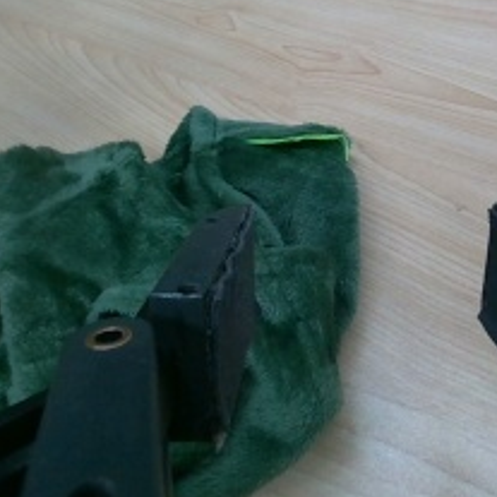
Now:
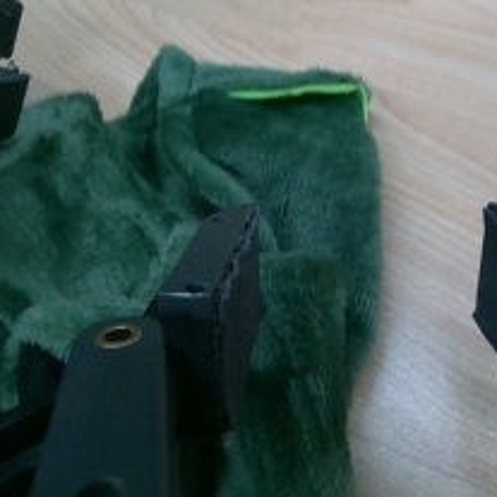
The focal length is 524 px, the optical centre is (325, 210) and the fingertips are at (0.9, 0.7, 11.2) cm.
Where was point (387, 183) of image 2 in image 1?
[364, 207]
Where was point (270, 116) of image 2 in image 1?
[277, 156]
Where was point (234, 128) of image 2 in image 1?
[250, 165]
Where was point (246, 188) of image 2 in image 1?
[261, 207]
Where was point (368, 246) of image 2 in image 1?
[350, 246]
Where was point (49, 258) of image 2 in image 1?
[114, 259]
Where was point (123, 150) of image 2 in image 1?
[164, 183]
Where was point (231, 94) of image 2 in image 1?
[248, 141]
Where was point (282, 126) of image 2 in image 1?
[286, 163]
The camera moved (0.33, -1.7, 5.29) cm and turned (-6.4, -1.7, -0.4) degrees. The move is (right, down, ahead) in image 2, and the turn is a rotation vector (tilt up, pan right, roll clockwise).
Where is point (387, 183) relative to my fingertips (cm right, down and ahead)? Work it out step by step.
Same point in image 1: (364, 207)
Lens distortion: small
Corrected for the turn = (364, 207) rotated by (6.4, 1.7, 0.4) degrees = (380, 148)
Disparity in y = 148 - 183 = -35 px
Pixels from centre = 148 - 210 = -62 px
Depth = (focal length · move down - pixels from centre · move ahead) / disparity = (524 · (-1.7) - (-62) · 5.29) / (-35) = (-890.8 - (-327.98)) / (-35) = -562.82 / (-35) = 16.1 cm
Right of the camera = (x - centre x) · depth / focal length = (387 - 325) · 16.1 / 524 = 1.9 cm
Down from the camera = (y - centre y) · depth / focal length = (183 - 210) · 16.1 / 524 = -0.8 cm
From the fingertips = (right, down, depth) - fingertips = (1.9, -0.8, 16.1) - (0.9, 0.7, 11.2) = (1.0, -1.5, 4.9) cm
If I closed now, would that point be between the fingertips? no
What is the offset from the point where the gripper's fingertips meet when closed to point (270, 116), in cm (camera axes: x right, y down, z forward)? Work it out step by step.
Same point in image 1: (277, 156)
Lens distortion: small
Corrected for the turn = (277, 156) rotated by (6.4, 1.7, 0.4) degrees = (293, 96)
Disparity in x = 293 - 270 = 23 px
Pixels from centre = 293 - 325 = -32 px
Depth = (focal length · move right - pixels from centre · move ahead) / disparity = (524 · 0.33 - (-32) · 5.29) / 23 = (172.92 - (-169.28)) / 23 = 342.2 / 23 = 14.9 cm
Right of the camera = (x - centre x) · depth / focal length = (270 - 325) · 14.9 / 524 = -1.6 cm
Down from the camera = (y - centre y) · depth / focal length = (116 - 210) · 14.9 / 524 = -2.7 cm
From the fingertips = (right, down, depth) - fingertips = (-1.6, -2.7, 14.9) - (0.9, 0.7, 11.2) = (-2.5, -3.4, 3.7) cm
If I closed now, would that point be between the fingertips? no
